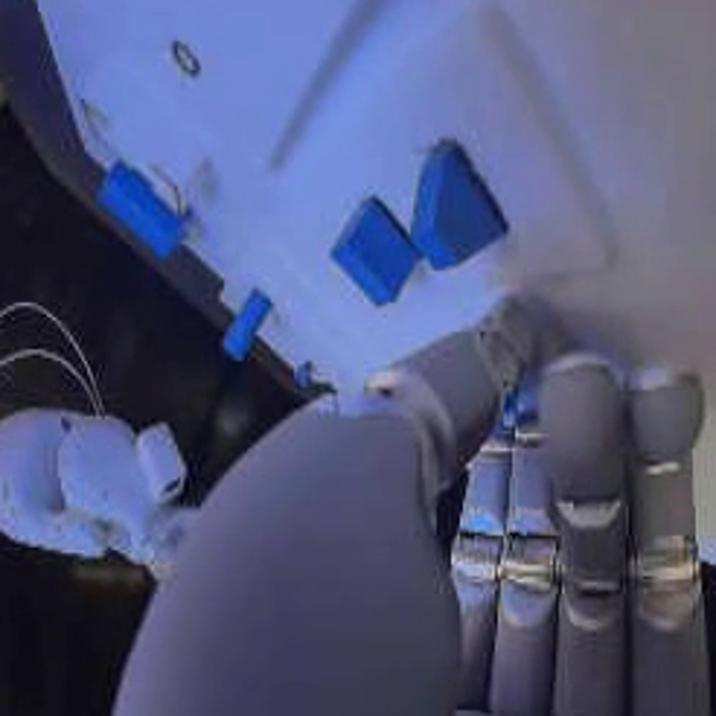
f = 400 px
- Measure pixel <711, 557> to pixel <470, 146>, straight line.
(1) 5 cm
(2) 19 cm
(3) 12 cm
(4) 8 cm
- 2
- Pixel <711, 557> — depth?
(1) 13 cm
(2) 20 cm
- 1
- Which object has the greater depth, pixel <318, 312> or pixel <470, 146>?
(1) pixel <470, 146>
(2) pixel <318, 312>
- 2
